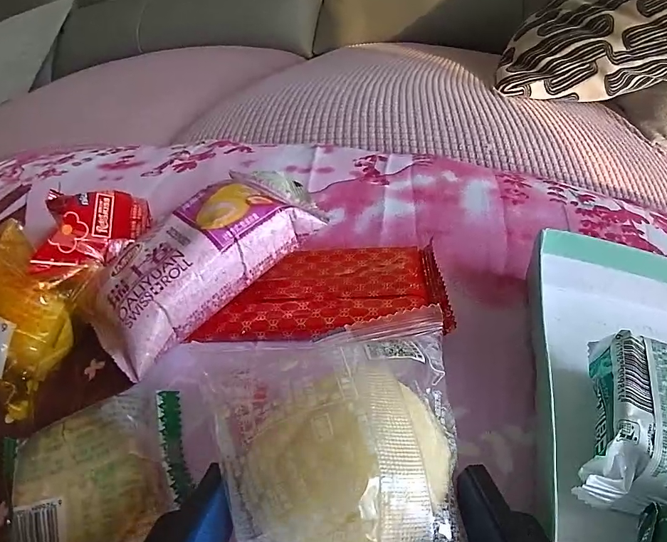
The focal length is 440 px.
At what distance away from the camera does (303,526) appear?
0.08 meters

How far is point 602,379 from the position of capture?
131mm

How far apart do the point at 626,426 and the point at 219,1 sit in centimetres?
104.0

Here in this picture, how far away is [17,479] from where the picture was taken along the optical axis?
0.352ft

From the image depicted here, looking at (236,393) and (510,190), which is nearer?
(236,393)

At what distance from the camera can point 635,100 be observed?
0.39m

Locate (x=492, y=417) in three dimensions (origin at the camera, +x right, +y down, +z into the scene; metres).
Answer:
(0.057, 0.051, 0.143)

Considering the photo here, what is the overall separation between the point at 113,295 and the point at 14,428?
75 millimetres

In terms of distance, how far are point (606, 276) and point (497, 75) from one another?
34.3 centimetres

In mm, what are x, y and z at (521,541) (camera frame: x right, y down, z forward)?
(36, 50, 66)

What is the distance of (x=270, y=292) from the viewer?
0.614 ft

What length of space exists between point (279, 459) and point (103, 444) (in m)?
0.07

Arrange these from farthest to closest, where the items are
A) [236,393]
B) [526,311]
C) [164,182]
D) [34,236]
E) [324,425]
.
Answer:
[164,182] → [34,236] → [526,311] → [236,393] → [324,425]

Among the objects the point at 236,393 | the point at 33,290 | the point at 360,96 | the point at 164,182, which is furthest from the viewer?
the point at 360,96

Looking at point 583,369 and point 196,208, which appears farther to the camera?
point 196,208

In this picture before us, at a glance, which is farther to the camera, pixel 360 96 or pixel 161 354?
pixel 360 96

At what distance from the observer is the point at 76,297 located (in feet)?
0.55

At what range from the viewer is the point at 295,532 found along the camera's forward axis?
0.275 ft

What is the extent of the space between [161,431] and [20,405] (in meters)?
0.08

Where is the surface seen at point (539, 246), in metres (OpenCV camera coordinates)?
(0.088, -0.013, 0.174)

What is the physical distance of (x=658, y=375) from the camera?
118mm

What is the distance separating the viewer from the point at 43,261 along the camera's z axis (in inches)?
6.55

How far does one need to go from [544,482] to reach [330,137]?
1.031 feet
